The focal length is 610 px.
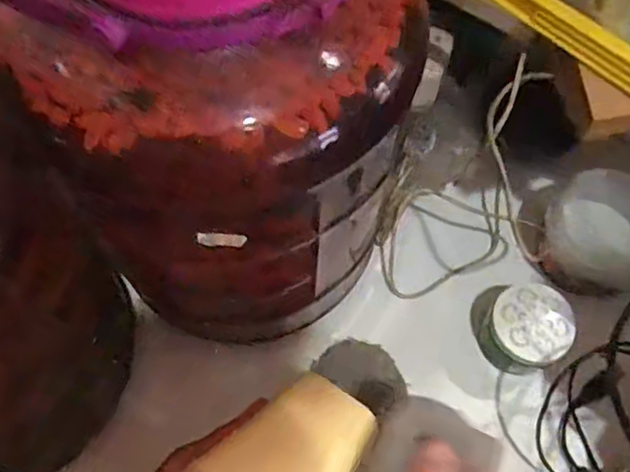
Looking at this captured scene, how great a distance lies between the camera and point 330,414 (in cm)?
33.9

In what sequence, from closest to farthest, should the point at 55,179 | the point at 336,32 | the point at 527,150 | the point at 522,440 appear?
the point at 336,32 < the point at 55,179 < the point at 522,440 < the point at 527,150

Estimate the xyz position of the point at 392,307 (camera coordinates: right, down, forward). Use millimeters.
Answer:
(68, 62, 532)

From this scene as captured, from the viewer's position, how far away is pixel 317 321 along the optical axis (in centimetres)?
50.6

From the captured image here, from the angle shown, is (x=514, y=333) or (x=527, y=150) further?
(x=527, y=150)

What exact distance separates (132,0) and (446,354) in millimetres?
384

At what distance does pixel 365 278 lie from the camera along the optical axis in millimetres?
539

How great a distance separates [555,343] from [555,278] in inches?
3.67

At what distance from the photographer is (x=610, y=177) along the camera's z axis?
0.49m

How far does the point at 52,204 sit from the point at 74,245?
0.04 m

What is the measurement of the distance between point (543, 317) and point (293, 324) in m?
0.19

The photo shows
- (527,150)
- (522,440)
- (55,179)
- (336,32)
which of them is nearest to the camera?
(336,32)

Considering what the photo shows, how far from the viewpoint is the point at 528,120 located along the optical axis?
0.55 meters

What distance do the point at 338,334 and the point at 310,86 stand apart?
283 millimetres

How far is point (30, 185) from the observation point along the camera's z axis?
0.41m

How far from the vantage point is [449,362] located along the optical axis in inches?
20.01

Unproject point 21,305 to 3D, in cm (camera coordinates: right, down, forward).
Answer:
(-20.8, 4.9, 43.8)

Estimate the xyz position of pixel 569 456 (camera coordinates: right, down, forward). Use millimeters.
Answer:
(198, 171, 466)

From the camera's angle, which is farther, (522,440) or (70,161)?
(522,440)

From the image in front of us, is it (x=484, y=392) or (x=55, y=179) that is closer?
(x=55, y=179)

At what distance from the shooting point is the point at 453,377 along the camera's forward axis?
0.50 meters

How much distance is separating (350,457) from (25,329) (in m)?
0.26

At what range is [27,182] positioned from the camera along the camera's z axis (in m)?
0.41
